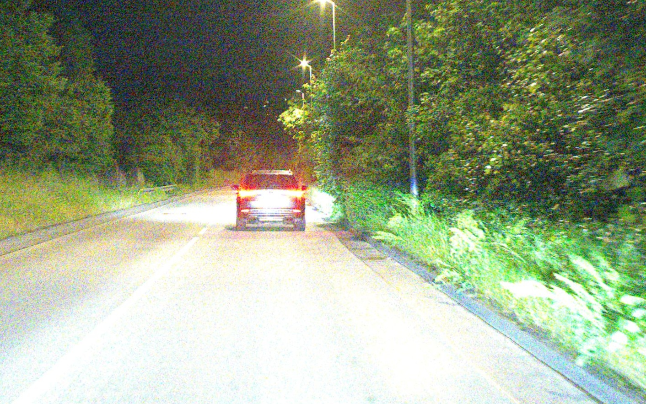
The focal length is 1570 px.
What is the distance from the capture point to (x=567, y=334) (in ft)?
42.1

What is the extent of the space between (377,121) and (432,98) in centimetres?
831

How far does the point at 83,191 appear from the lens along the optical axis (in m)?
52.7

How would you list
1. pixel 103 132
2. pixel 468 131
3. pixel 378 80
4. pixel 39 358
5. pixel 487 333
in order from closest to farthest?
pixel 39 358
pixel 487 333
pixel 468 131
pixel 378 80
pixel 103 132

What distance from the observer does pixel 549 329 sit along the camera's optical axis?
13436 mm

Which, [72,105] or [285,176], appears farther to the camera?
[72,105]

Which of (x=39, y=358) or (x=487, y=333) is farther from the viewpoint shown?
(x=487, y=333)

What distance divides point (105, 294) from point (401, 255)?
928 cm

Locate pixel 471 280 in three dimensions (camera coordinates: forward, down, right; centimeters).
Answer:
(1857, 92, 175)

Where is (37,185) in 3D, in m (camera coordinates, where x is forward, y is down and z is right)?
(45.41, -0.47, -8.30)

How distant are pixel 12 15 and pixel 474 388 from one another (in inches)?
1201

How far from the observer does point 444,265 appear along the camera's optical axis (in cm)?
2236

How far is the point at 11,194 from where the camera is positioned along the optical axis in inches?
1475

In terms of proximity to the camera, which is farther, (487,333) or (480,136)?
(480,136)

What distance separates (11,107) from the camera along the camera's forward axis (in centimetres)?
3948

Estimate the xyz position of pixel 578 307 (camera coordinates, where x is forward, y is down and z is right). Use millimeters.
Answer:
(11152, 742, 1808)

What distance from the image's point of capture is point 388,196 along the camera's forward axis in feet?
111

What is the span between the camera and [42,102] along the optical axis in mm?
39715

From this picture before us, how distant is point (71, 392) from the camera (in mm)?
10823

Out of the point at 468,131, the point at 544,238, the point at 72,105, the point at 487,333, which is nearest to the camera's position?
the point at 487,333

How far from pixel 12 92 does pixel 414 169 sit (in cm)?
1110

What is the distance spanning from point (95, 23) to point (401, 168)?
30532mm

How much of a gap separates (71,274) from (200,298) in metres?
4.99
